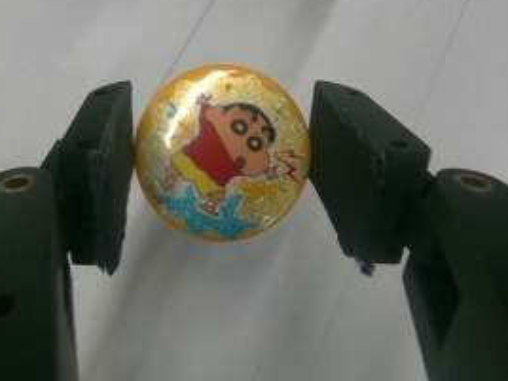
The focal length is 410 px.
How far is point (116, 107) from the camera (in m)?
0.093
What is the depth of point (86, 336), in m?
0.135
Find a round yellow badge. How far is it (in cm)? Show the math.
Location: (220, 146)
Edges: (161, 90), (283, 212)
Size in the image = √((283 − 161)² + (212 − 90)²) = 173 px
True size ≈ 4.0 cm
Depth = focal length × true size / size in the image = 410 × 4.0 / 173 = 9.5 cm
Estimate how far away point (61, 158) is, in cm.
7.7
